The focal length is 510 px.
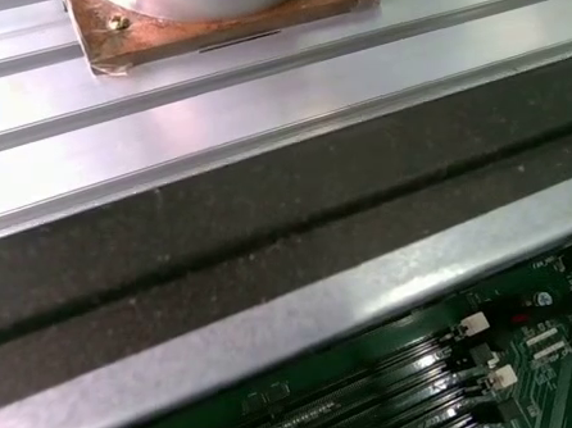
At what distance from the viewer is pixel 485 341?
176 millimetres

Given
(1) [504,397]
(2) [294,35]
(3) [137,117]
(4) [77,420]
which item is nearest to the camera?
(4) [77,420]

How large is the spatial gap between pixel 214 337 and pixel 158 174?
20.4 centimetres

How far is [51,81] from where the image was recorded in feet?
0.827

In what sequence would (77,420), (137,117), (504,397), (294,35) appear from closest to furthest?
(77,420) < (504,397) < (137,117) < (294,35)

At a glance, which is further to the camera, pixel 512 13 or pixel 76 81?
pixel 512 13

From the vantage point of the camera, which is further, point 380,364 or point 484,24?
point 484,24

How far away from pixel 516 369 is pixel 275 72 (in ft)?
0.588

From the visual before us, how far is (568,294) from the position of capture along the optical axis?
0.200 metres

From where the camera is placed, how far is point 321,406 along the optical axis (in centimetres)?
18.1

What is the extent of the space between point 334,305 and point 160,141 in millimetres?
212

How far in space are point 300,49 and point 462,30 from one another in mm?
94

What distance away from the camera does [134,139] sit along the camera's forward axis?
24.3 centimetres

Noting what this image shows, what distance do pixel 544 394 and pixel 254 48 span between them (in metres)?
0.211

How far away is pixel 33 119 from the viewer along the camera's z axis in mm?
244

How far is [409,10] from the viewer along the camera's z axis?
0.932 feet

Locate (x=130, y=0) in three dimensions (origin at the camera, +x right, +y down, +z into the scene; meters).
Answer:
(-0.075, -0.104, 0.254)

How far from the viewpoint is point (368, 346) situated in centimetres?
19.0

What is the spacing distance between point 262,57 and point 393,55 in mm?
70

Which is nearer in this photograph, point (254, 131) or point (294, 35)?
point (254, 131)

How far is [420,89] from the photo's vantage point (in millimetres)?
265

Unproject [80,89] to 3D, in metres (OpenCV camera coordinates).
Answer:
(-0.098, -0.060, 0.251)

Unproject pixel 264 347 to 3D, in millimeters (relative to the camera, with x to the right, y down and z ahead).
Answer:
(-2, 12, 44)
